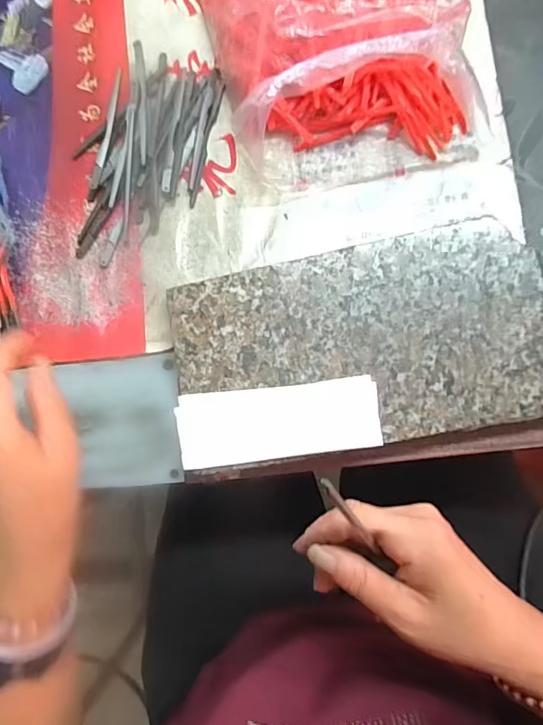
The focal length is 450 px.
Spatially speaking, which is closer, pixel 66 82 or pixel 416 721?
pixel 416 721

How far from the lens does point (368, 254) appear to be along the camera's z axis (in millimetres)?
312

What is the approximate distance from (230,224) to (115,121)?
12.6cm

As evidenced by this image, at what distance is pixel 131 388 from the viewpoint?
0.328 metres

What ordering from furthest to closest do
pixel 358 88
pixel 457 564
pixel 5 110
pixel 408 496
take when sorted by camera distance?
pixel 408 496, pixel 5 110, pixel 358 88, pixel 457 564

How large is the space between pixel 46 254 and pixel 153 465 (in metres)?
0.192

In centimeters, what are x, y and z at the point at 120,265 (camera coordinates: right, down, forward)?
(-12.2, -7.7, 34.7)

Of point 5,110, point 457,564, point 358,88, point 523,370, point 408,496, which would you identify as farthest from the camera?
point 408,496

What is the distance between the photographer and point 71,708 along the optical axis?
0.305 meters

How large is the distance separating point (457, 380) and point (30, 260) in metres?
0.330

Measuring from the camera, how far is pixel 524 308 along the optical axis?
0.995 ft

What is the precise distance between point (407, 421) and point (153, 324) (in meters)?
0.194

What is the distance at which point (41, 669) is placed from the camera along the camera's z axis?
0.907 feet

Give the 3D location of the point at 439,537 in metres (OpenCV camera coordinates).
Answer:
(0.086, 0.091, 0.248)

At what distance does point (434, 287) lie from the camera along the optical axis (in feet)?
1.009

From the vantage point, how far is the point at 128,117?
0.346m

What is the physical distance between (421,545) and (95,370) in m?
0.245

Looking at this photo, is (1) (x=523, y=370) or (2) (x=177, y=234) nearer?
(1) (x=523, y=370)

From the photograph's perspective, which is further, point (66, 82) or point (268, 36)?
point (66, 82)

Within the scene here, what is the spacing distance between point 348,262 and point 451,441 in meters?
0.140

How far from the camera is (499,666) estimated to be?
24.8cm

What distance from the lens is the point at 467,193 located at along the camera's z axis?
1.106 feet

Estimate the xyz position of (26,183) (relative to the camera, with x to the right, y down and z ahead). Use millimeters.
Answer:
(-205, -149, 353)
